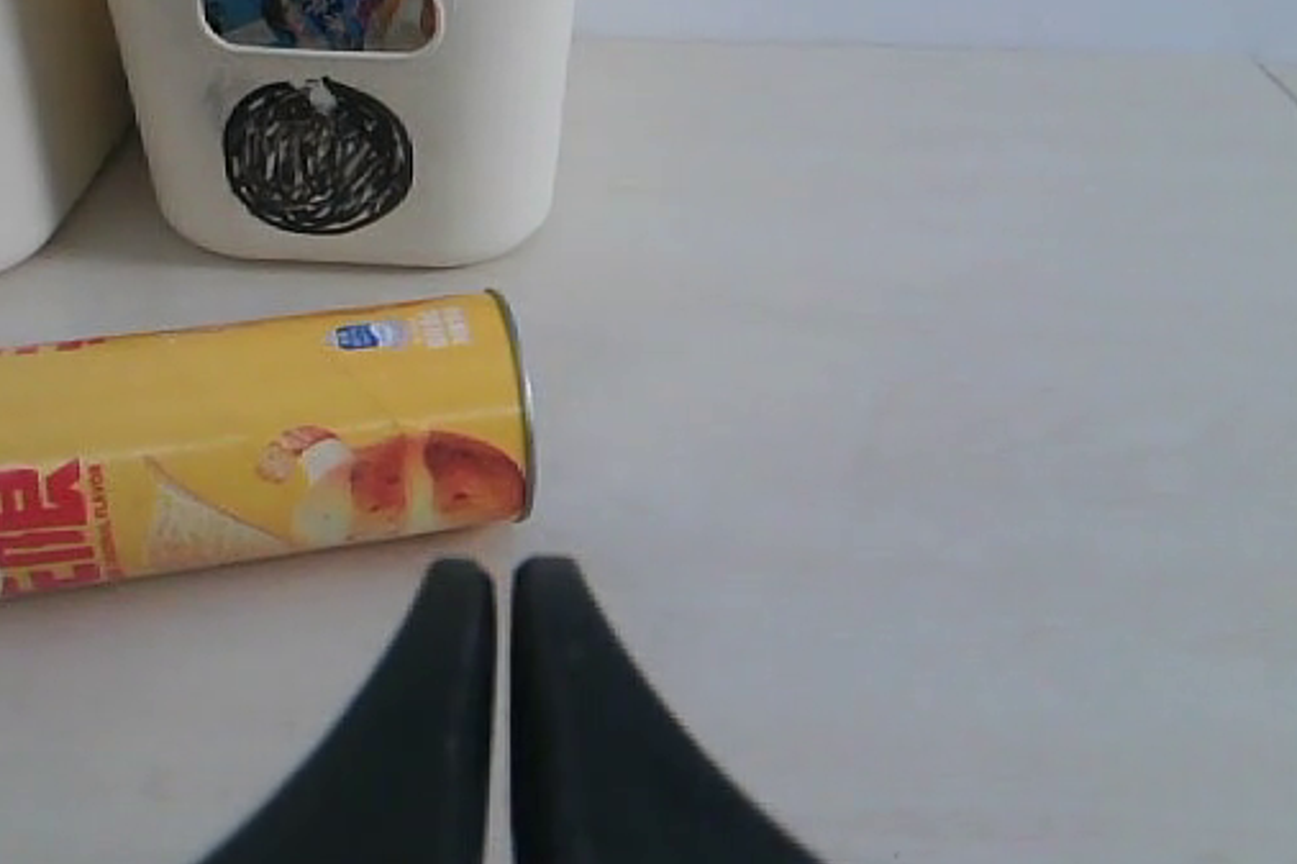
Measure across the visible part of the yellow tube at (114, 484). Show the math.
Actual span ≈ 6.4 cm
Opposite edges: (99, 338), (124, 581)
Apparent span = √((124 − 99)² + (581 − 338)²) = 244 px
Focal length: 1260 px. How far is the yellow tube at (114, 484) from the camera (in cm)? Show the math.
Depth = focal length × actual span ÷ apparent span = 1260 × 6.4 ÷ 244 = 33.0 cm
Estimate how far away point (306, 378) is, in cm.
32.9
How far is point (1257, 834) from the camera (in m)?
0.298
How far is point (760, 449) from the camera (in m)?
0.402
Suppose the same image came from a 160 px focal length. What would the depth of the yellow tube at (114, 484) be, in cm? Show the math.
Depth = focal length × actual span ÷ apparent span = 160 × 6.4 ÷ 244 = 4.2 cm
